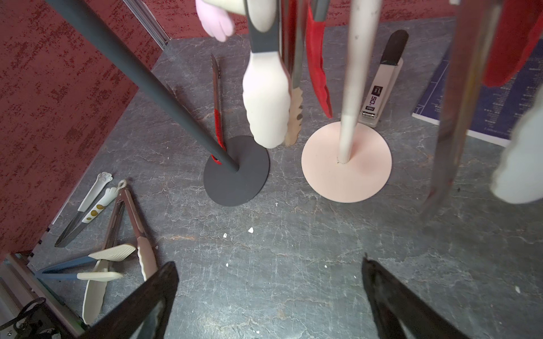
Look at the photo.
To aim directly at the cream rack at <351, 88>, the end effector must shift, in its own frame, up.
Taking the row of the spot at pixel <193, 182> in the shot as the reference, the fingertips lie below it.
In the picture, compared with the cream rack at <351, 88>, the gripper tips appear lower.
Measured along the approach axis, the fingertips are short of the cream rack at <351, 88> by 123 mm.
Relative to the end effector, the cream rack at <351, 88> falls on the right.
